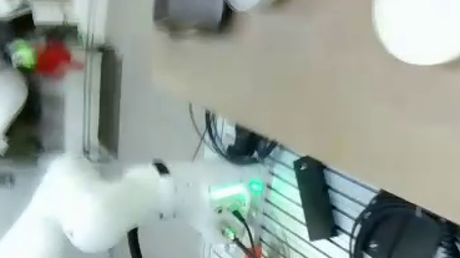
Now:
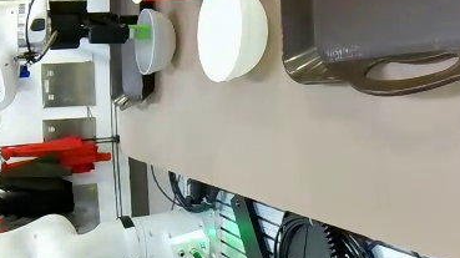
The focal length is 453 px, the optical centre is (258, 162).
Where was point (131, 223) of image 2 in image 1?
[167, 171]
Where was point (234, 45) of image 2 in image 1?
[454, 30]
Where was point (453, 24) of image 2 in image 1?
out of view
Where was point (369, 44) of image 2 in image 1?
out of view
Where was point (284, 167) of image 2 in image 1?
out of view
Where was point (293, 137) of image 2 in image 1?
out of view
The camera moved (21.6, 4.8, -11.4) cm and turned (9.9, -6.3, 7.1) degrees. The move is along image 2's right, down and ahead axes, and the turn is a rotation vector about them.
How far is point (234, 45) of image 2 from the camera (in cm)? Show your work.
In image 1: (454, 30)
Lens distortion: too large to triangulate
Depth ≈ 45.6 cm
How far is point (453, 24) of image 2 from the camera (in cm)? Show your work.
In image 1: out of view, so can't triangulate
Depth ≈ 27.9 cm
